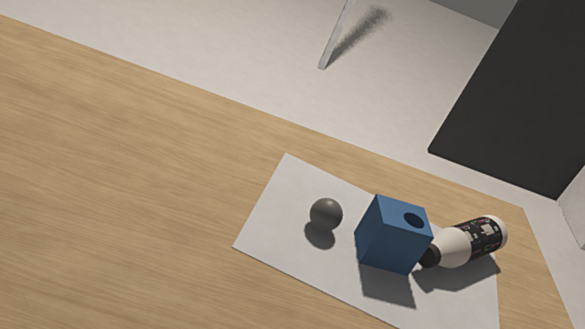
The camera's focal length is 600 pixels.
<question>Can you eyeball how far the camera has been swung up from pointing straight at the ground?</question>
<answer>58 degrees</answer>
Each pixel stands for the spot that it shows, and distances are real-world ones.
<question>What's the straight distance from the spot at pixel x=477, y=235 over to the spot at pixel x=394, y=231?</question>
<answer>15cm</answer>
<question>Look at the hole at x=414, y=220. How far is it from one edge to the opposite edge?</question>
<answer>3cm</answer>
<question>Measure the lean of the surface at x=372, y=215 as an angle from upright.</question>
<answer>0 degrees</answer>
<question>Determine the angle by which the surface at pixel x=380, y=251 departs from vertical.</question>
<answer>0 degrees</answer>
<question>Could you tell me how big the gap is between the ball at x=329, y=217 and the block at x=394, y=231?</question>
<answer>3cm</answer>
